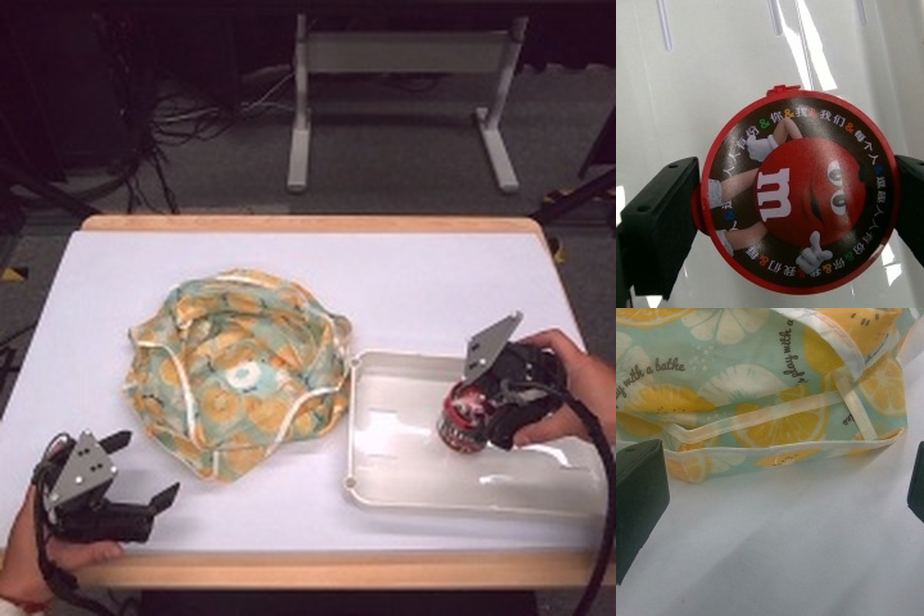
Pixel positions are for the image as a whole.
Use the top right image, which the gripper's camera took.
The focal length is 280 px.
the round candy tin at (x=801, y=193) aperture needed = 5.4 cm
the round candy tin at (x=801, y=193) distance to camera = 8.5 cm
